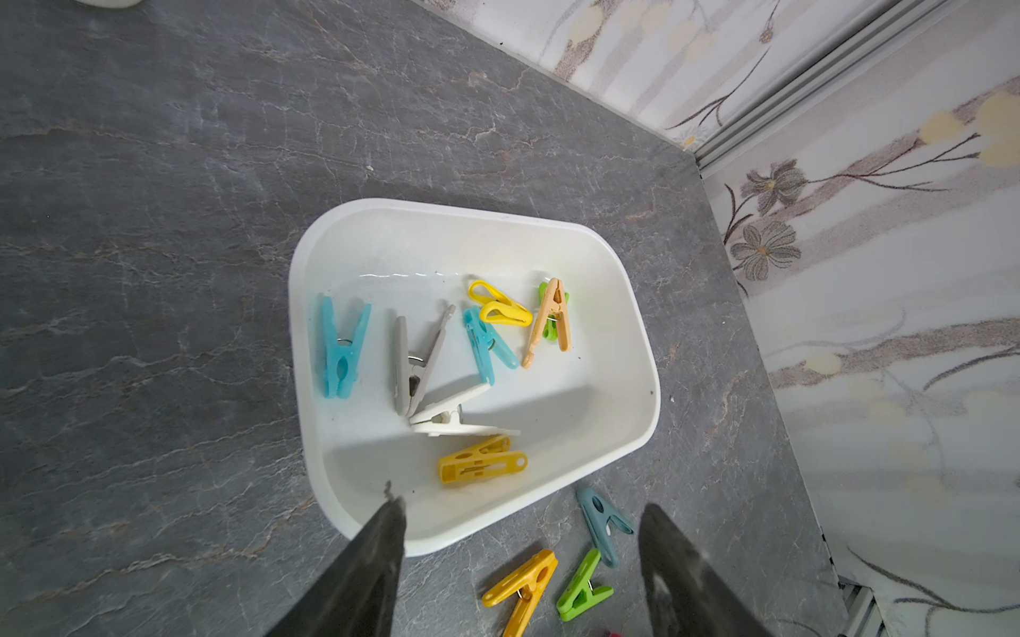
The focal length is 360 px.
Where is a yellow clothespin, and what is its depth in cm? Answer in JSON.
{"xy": [501, 310], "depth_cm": 26.2}
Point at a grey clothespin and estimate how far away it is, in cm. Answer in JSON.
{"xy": [412, 372], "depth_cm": 22.2}
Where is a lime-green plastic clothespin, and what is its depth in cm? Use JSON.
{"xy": [579, 598], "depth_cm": 25.4}
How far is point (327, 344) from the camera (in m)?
0.200
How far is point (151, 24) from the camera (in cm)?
20.9
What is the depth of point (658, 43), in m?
0.492
